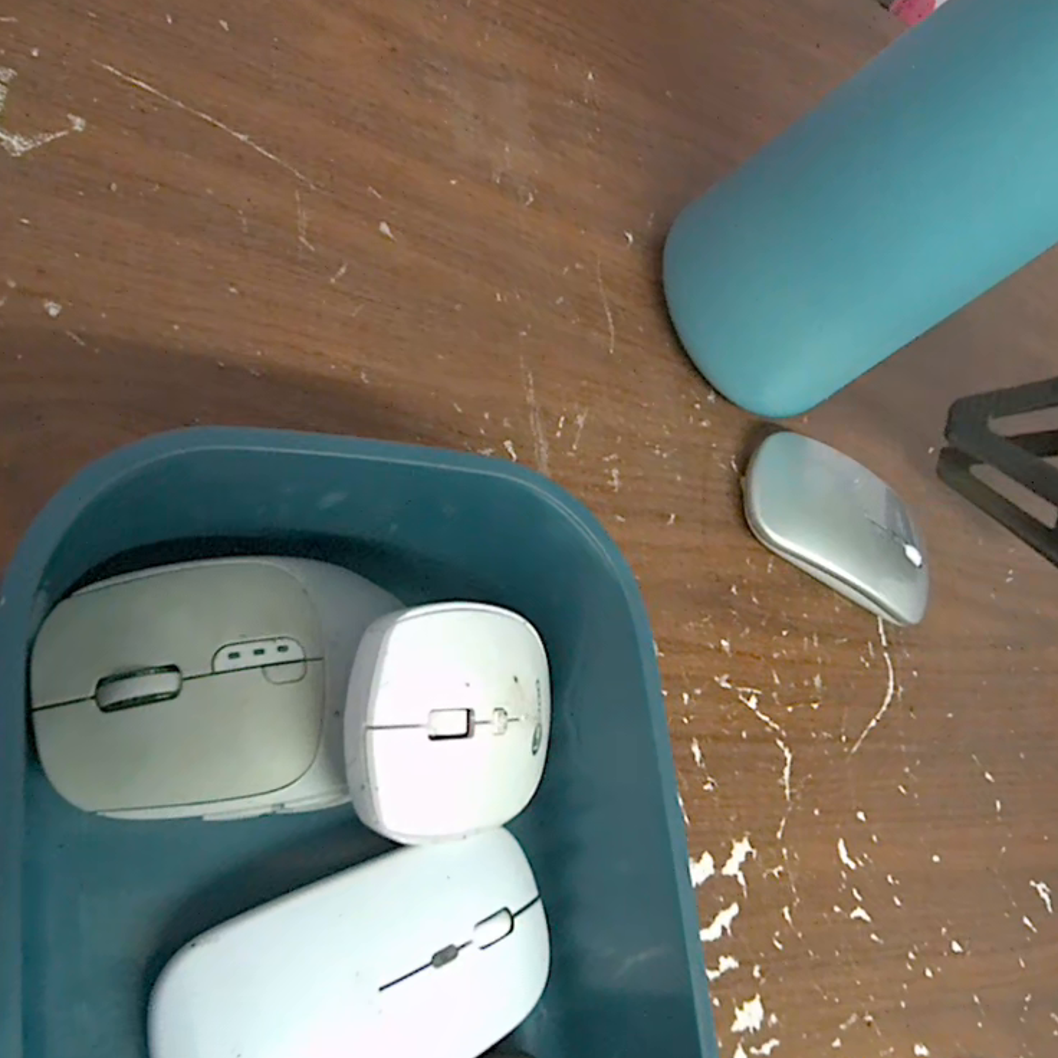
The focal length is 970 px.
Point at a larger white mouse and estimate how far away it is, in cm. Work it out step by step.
Position in the image: (189, 666)
Edges: (214, 559), (214, 818)
Apparent size = 818 − 559 = 259 px
Real size ≈ 5.9 cm
Distance from the camera = focal length × real size / apparent size = 970 × 5.9 / 259 = 22.1 cm
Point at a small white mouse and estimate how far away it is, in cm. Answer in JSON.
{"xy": [342, 995], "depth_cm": 23.7}
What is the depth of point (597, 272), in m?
0.396
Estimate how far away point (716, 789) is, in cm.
35.8
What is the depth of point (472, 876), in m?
0.269
